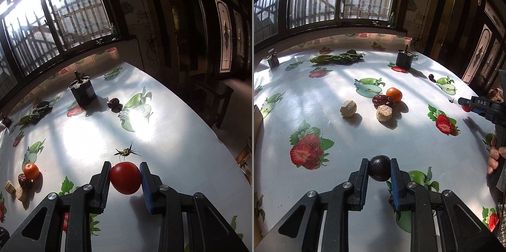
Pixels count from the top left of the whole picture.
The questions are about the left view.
Operator: How much distance separates the camera from the dark can at pixel (82, 93) (centimetres)?
Robot: 27.6 cm
Operator: How much distance separates the camera from the dried green calyx at pixel (126, 151) (centimetres)?
Robot: 16.8 cm
Operator: How much distance separates the camera from the red tomato at pixel (125, 177) (centimetres)?
Robot: 9.8 cm
Operator: 1 cm: is the red tomato at pixel (125, 177) wider than that?
Robot: Yes
Operator: Can you estimate how far the dark can at pixel (82, 93) is from the red tomato at pixel (125, 177) (centimetres)?
Robot: 25.0 cm
